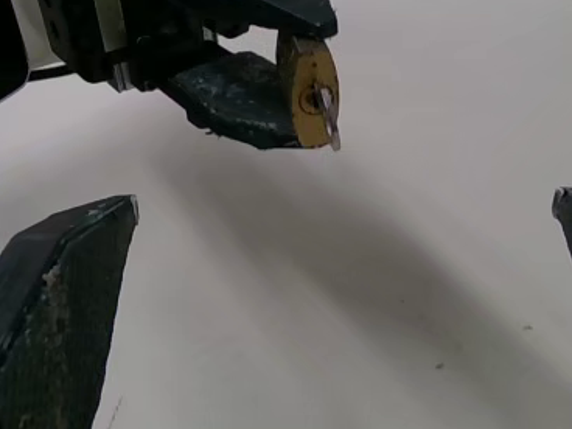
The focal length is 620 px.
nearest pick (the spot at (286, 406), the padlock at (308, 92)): the padlock at (308, 92)
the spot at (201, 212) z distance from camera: 31.2 cm
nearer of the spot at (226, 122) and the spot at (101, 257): the spot at (101, 257)
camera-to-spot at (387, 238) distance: 26.7 cm
